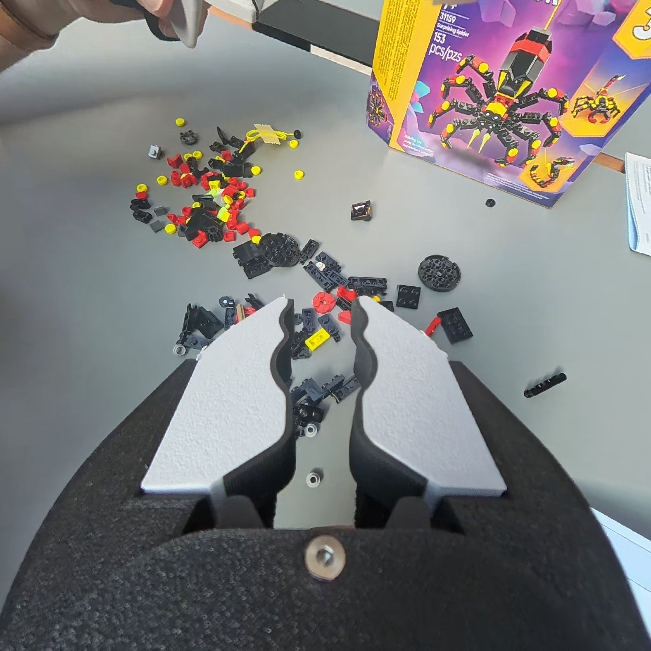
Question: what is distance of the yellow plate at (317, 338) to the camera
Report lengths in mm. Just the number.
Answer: 225

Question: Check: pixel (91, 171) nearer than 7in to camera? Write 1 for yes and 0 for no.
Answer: 0

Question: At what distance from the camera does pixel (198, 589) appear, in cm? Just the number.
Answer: 4.6

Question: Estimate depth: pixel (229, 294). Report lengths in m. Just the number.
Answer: 0.243

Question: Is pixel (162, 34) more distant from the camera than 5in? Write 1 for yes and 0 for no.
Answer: 1

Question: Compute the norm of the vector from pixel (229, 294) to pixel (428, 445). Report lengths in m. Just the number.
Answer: 0.201

